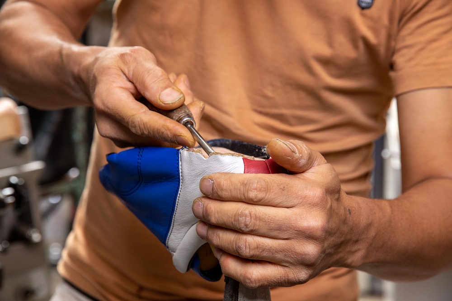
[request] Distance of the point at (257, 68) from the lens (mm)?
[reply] about 690 mm
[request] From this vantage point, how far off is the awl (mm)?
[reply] about 578 mm
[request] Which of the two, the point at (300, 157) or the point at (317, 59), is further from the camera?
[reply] the point at (317, 59)
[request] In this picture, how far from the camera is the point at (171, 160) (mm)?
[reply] about 548 mm
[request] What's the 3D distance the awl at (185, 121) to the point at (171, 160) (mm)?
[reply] about 45 mm
